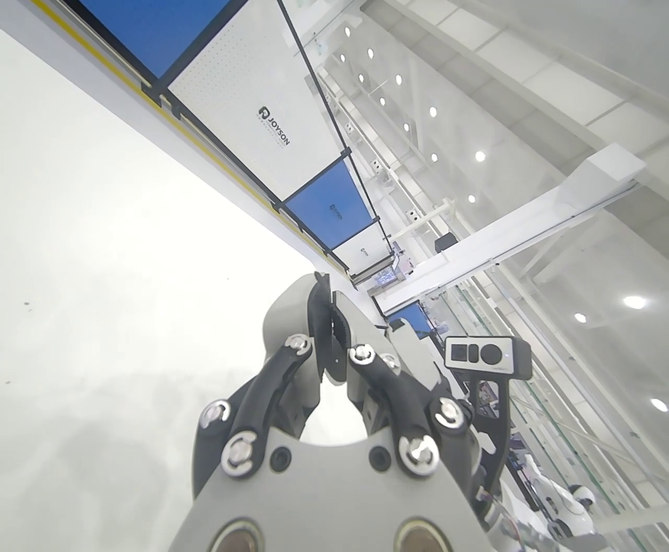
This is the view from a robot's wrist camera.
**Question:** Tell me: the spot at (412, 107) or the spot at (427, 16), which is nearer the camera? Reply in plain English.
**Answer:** The spot at (427, 16) is the nearer one.

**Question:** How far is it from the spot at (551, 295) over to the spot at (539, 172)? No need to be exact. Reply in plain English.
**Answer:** I get 2.0 meters.

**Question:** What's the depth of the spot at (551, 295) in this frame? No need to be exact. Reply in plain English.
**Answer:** 3.6 meters from the camera.

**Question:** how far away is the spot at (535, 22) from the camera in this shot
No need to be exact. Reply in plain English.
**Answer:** It's roughly 2.4 meters from the lens.

